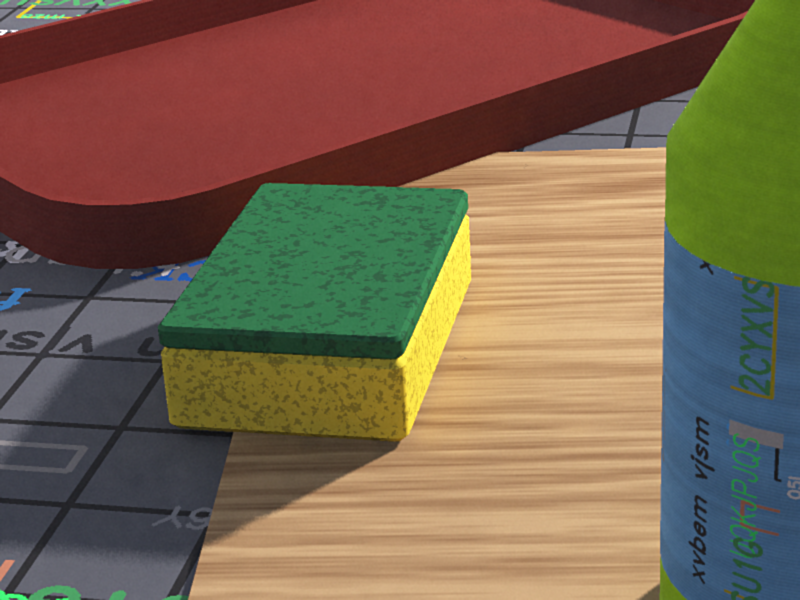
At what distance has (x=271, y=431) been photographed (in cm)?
42.5

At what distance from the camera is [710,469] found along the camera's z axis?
315 millimetres

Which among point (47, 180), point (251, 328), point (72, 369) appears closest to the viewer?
point (251, 328)

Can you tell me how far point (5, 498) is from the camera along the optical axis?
41.0 centimetres

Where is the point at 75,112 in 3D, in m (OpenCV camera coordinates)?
(-0.119, -0.069, 0.645)

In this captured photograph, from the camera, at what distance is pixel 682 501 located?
32.6cm

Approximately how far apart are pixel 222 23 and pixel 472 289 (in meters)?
0.281

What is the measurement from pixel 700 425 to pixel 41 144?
360 mm

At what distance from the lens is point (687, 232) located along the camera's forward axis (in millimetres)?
303

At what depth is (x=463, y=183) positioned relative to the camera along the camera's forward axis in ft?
1.860

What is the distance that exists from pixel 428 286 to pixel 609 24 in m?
0.303

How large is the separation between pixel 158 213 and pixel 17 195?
0.160 feet

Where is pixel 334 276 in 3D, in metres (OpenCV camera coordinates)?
(-0.016, -0.006, 0.439)

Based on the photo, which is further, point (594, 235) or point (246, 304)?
point (594, 235)

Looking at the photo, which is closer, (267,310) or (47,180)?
(267,310)

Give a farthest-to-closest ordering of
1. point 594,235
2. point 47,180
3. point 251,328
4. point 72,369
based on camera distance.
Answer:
1. point 47,180
2. point 594,235
3. point 72,369
4. point 251,328

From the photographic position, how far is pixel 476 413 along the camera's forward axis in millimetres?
431

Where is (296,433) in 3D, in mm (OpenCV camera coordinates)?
(-25, 32, 424)

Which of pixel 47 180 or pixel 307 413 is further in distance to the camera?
pixel 47 180

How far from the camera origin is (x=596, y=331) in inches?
18.42

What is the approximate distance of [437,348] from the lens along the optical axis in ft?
1.480

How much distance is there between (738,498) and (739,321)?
0.114 ft

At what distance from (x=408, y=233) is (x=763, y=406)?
0.174 meters
